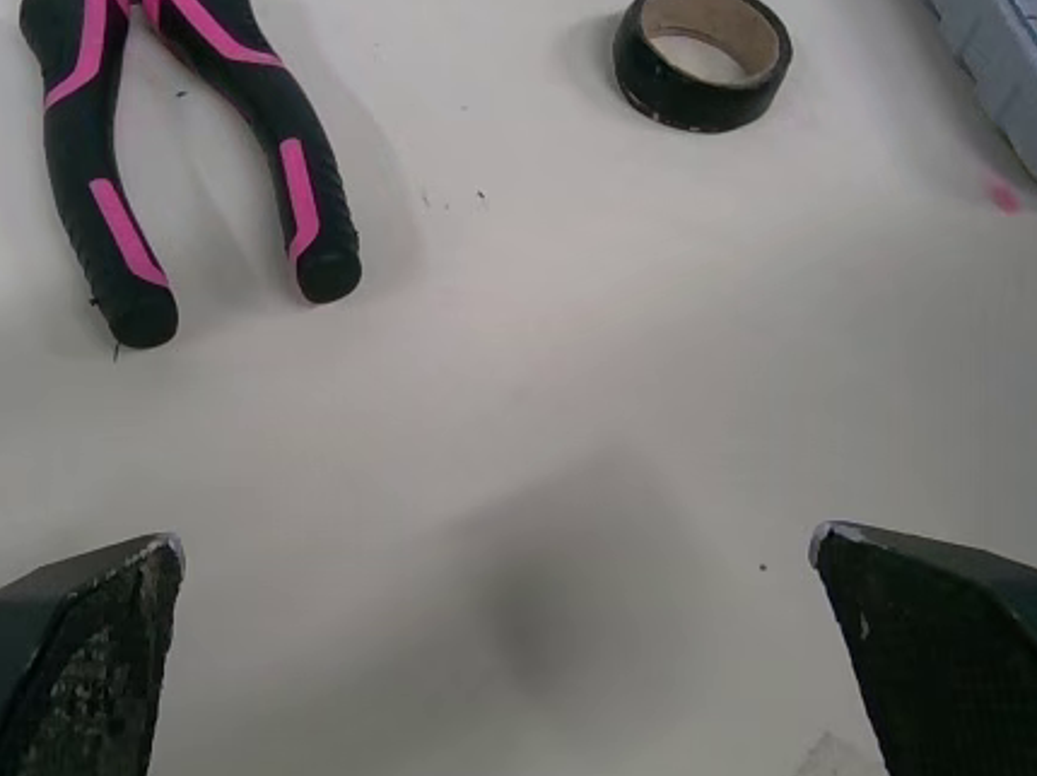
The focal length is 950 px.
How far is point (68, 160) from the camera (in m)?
0.160
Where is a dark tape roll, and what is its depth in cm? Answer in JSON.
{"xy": [710, 10], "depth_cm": 21.4}
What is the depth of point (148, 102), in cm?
18.3
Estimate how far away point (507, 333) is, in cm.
16.7
